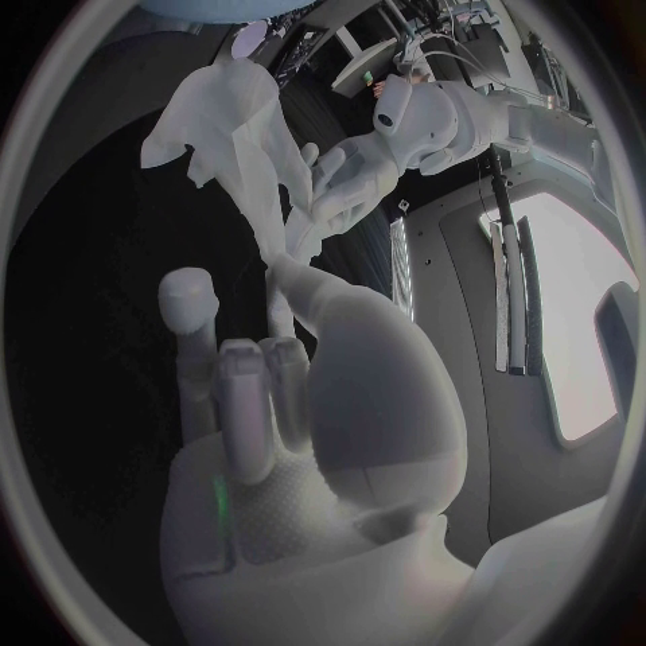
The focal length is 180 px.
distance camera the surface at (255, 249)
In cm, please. The depth is 61.0 centimetres.
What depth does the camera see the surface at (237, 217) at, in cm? Around 56.1 centimetres.
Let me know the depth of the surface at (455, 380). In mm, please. Close to 1138 millimetres.
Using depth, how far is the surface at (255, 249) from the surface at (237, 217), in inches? That's roughly 4.5 inches.
